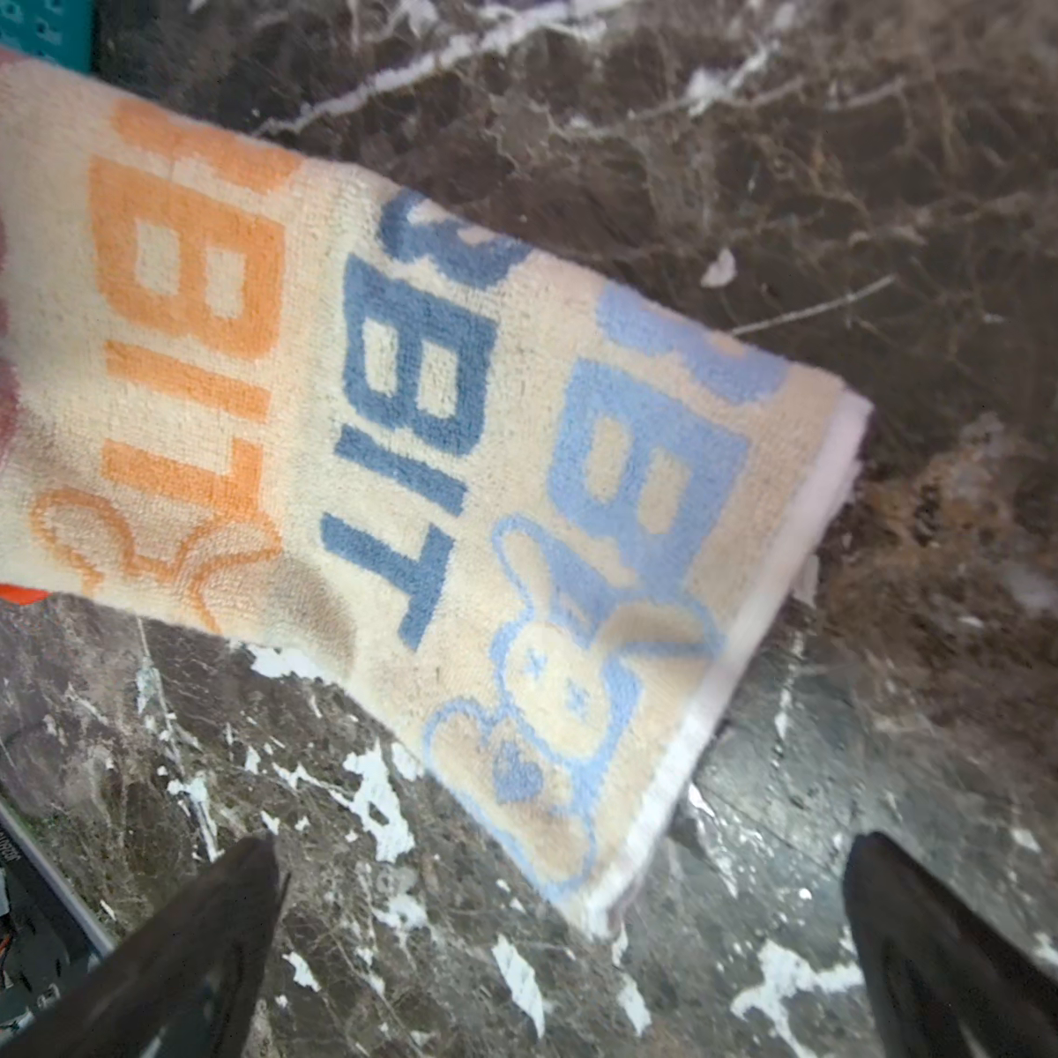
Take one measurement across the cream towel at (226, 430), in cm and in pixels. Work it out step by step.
True size ≈ 12.9 cm
Edge pixels: (132, 610), (364, 172)
Size in the image = √((364 − 132)² + (610 − 172)²) = 496 px
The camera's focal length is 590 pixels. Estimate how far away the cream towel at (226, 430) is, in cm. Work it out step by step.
Distance = focal length × true size ÷ size in the image = 590 × 12.9 ÷ 496 = 15.3 cm
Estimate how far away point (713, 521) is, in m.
0.121
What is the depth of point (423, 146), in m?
0.175
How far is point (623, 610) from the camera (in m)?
0.136
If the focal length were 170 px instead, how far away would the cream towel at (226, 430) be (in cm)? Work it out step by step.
Distance = focal length × true size ÷ size in the image = 170 × 12.9 ÷ 496 = 4.4 cm
